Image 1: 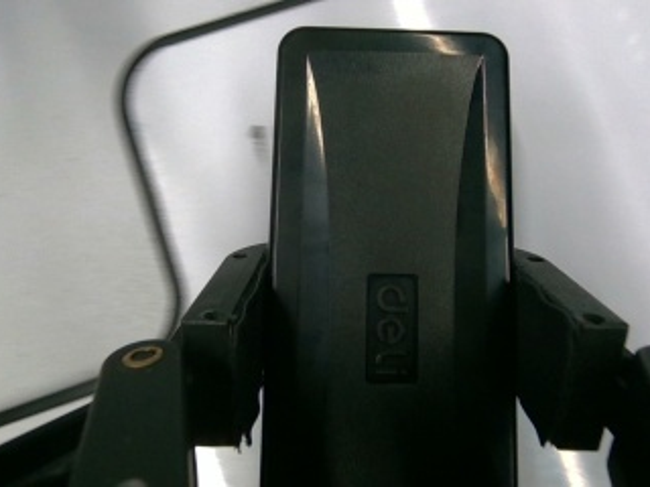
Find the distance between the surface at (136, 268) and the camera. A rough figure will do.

12 centimetres or so.

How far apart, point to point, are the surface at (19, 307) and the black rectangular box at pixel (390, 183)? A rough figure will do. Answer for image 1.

Just about 10 centimetres.

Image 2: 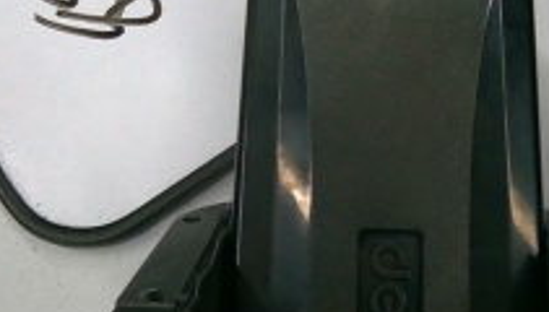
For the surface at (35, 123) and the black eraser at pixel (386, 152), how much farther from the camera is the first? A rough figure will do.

4 centimetres behind.

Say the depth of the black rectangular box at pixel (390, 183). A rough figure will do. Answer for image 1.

It's roughly 8 centimetres from the lens.

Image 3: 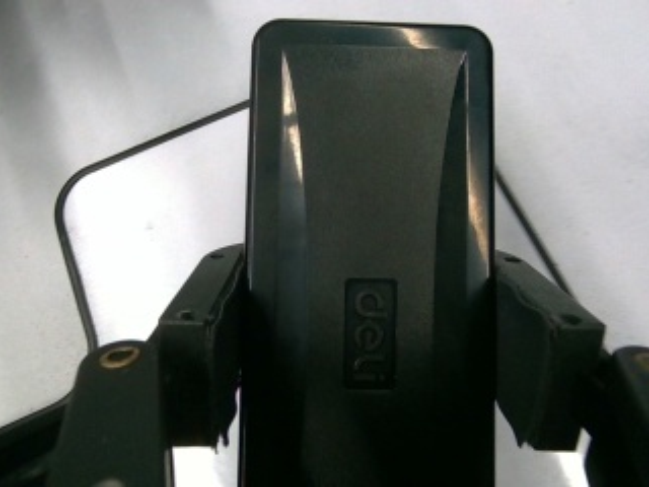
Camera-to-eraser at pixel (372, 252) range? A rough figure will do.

Looks like 8 centimetres.

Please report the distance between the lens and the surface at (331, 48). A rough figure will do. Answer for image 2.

Estimated at 8 centimetres.

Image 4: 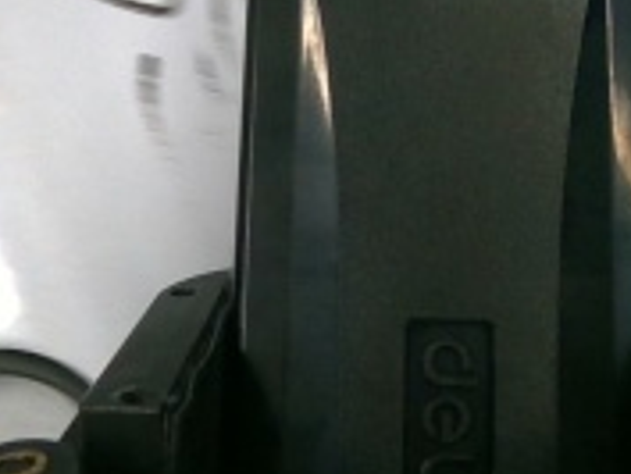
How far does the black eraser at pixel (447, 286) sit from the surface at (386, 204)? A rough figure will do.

Straight line: 1 centimetre.

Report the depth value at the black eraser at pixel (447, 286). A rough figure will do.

Maybe 8 centimetres.

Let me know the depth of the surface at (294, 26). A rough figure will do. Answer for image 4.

Maybe 8 centimetres.

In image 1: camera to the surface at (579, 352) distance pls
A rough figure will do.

It's about 6 centimetres away.

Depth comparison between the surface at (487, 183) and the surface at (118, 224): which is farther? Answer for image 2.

The surface at (118, 224), it's more distant.

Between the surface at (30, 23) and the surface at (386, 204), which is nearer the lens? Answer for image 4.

It's the surface at (386, 204).

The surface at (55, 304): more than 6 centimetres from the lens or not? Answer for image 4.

yes

